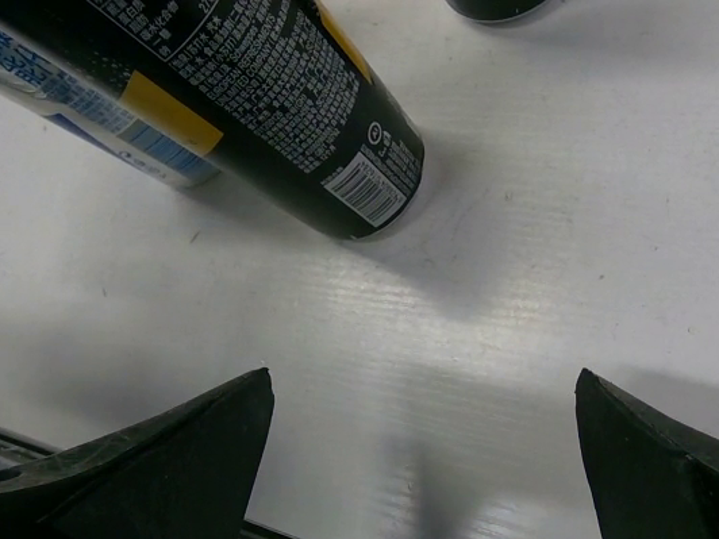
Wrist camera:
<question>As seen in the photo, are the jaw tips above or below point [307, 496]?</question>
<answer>Above.</answer>
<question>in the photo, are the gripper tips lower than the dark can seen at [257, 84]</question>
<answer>Yes.</answer>
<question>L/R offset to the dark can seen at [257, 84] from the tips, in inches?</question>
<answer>Left 1.6 inches.</answer>
